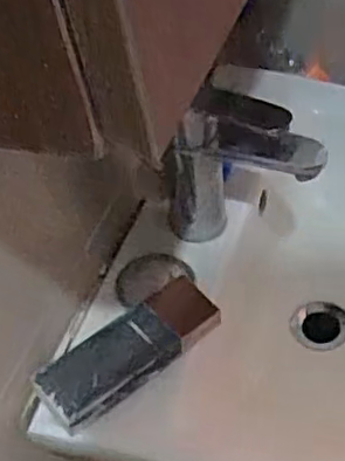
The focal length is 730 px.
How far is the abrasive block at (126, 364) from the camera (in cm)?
56.5
